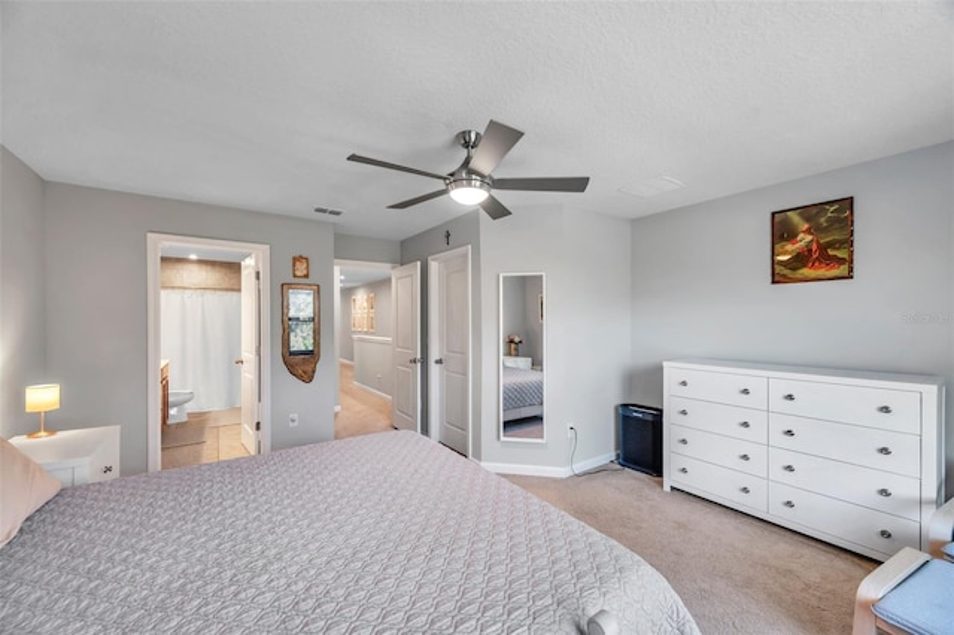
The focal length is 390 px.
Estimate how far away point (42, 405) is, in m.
2.469
